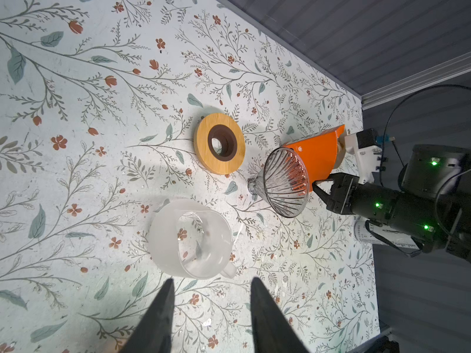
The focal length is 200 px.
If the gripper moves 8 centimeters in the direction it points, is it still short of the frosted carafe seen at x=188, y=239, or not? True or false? True
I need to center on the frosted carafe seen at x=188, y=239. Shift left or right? Left
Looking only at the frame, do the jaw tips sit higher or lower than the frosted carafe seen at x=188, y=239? Lower
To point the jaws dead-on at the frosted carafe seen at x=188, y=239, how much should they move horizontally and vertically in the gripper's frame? 3.3 centimeters left, 13.7 centimeters down
